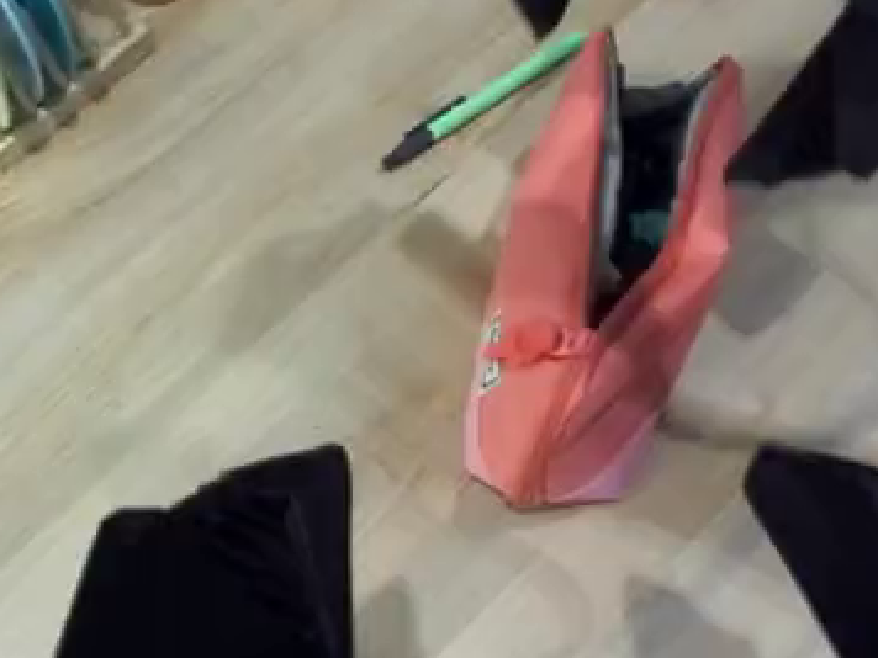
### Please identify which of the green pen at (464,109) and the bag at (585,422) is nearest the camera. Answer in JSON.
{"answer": "bag"}

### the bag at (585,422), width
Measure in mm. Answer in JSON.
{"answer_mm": 96}

